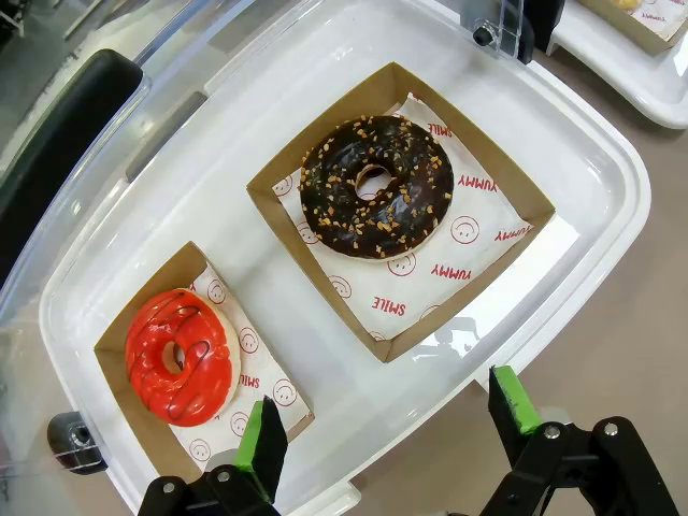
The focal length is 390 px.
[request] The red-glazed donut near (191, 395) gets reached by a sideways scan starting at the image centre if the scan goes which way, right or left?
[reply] Left
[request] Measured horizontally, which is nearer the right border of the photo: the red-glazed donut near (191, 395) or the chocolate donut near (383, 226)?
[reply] The chocolate donut
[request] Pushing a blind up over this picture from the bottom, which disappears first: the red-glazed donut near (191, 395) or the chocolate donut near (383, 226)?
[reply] The red-glazed donut
